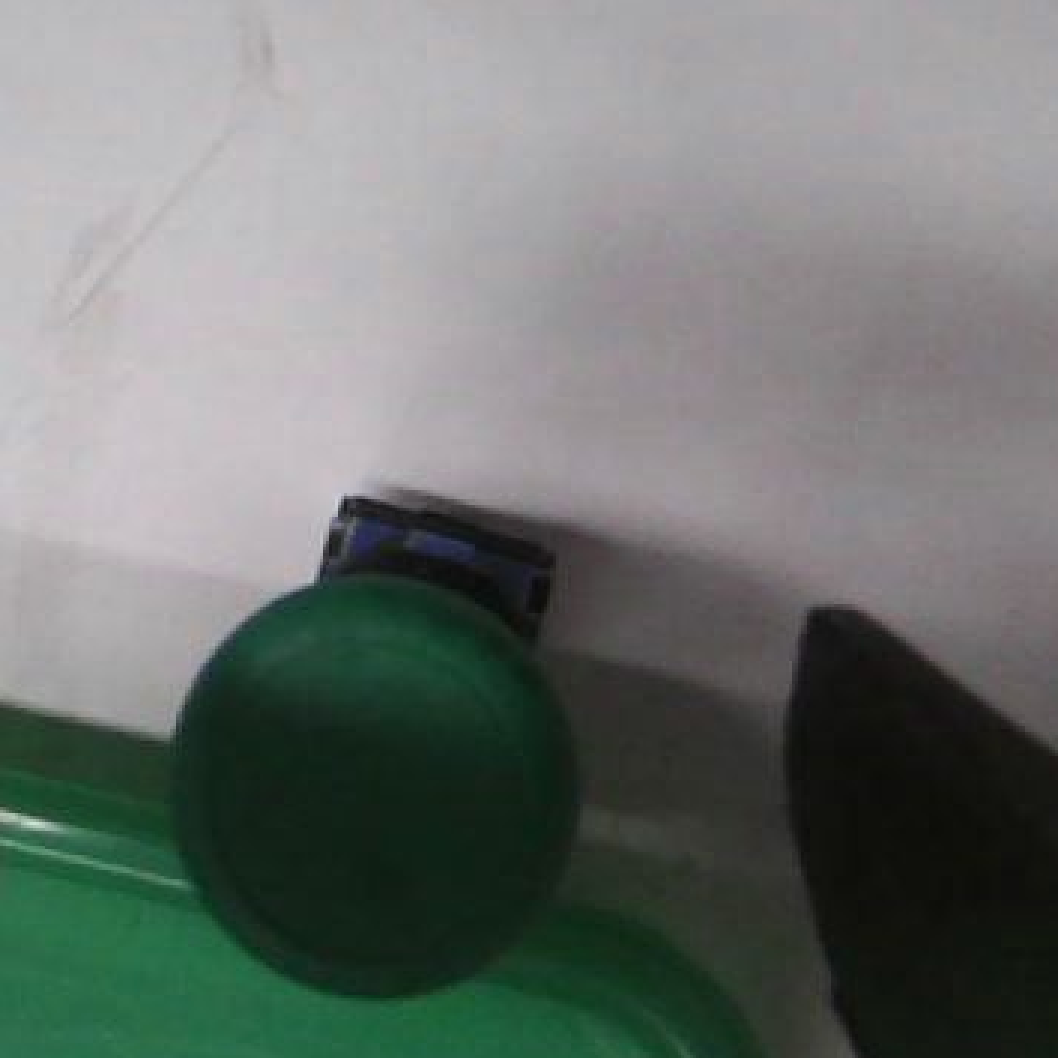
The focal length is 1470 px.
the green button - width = 38 millimetres
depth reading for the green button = 140 millimetres
